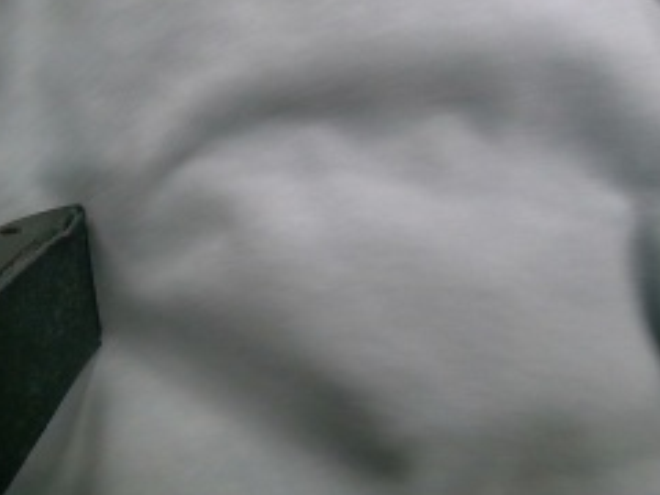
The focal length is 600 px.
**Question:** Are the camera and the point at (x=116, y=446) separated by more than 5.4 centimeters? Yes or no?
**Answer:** yes

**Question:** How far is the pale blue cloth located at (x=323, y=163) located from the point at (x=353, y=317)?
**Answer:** 2.9 centimeters

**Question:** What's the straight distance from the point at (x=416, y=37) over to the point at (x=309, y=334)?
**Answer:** 5.7 centimeters

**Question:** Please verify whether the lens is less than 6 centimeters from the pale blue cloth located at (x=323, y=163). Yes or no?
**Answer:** no

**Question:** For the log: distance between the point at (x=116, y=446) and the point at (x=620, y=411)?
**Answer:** 8.2 centimeters

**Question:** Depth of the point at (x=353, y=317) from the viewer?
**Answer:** 9.6 centimeters

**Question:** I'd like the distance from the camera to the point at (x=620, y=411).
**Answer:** 9.6 centimeters

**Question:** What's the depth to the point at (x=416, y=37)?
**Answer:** 10.8 centimeters

